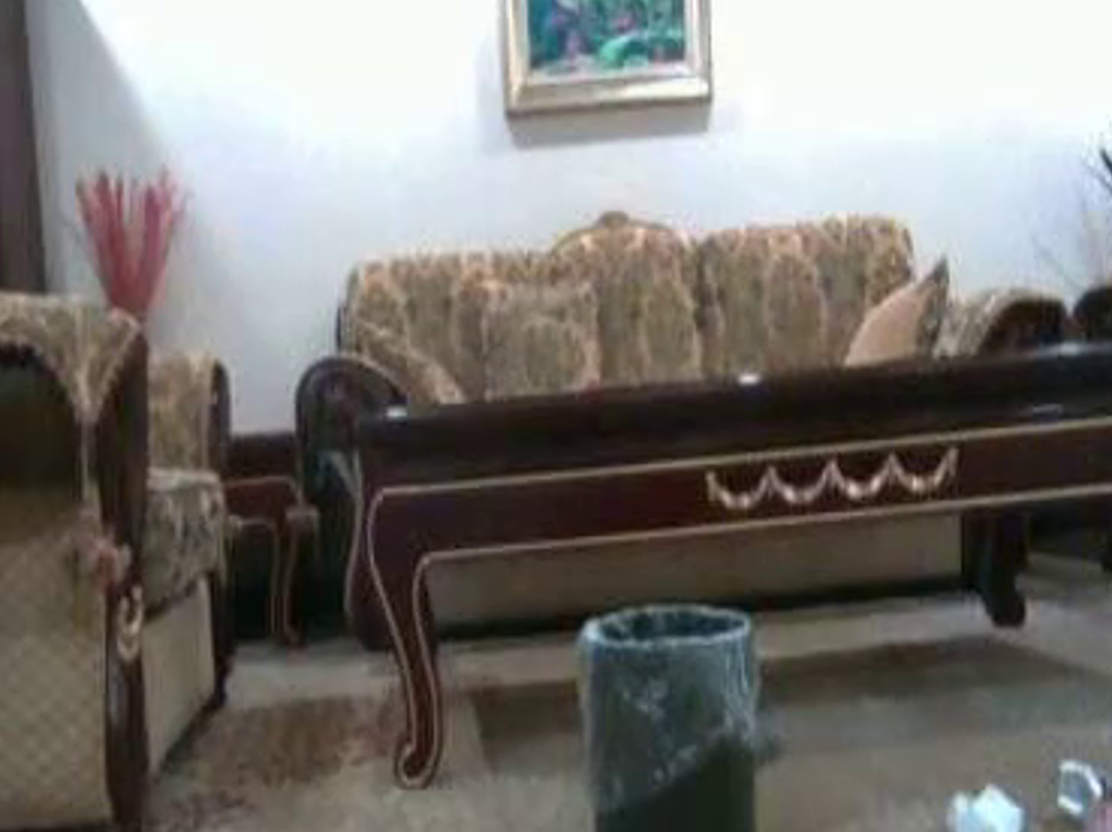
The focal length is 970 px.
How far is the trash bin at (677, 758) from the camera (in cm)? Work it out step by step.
Real size ≈ 20.9 cm
Edge pixels: (586, 758), (754, 758)
Size in pixels = 754 - 586 = 168 px
Distance from the camera = focal length · real size / size in pixels = 970 · 20.9 / 168 = 120.7 cm
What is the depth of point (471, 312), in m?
3.338
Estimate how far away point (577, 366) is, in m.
3.169
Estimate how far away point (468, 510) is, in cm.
170.9
